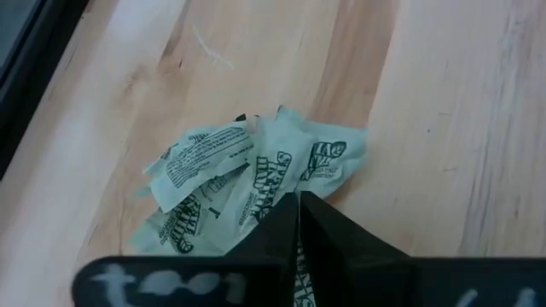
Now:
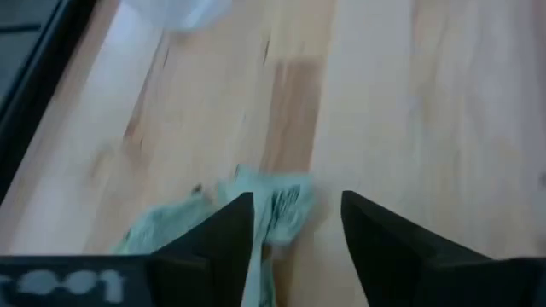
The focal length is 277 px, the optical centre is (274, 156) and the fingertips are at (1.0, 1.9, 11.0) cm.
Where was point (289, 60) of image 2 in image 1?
out of view
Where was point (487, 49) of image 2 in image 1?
out of view
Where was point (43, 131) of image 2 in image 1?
[75, 43]
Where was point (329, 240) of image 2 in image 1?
[371, 200]
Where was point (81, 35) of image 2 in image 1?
out of view
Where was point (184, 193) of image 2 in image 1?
[227, 120]
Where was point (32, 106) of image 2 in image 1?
[65, 15]
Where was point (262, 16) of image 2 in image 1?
out of view
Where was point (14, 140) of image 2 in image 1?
[46, 50]
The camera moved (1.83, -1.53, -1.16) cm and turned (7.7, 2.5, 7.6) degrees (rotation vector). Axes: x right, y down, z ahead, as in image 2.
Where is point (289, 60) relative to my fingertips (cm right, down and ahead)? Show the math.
In image 1: out of view, so can't triangulate
Depth ≈ 16.9 cm
Right of the camera = (x − centre x) × depth / focal length = (289 − 274) × 16.9 / 277 = 0.9 cm
Down from the camera = (y − centre y) × depth / focal length = (60 − 156) × 16.9 / 277 = -5.9 cm
From the fingertips = (right, down, depth) − fingertips = (0.9, -5.9, 16.9) − (1.0, 1.9, 11.0) = (-0.1, -7.8, 5.9) cm
Between the fingers? no
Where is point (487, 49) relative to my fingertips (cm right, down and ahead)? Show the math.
In image 1: out of view, so can't triangulate
Depth ≈ 13.4 cm
Right of the camera ≈ 10.4 cm
Down from the camera ≈ -5.3 cm
From the fingertips = (right, down, depth) − fingertips = (10.4, -5.3, 13.4) − (1.0, 1.9, 11.0) = (9.4, -7.2, 2.4) cm
Between the fingers? no
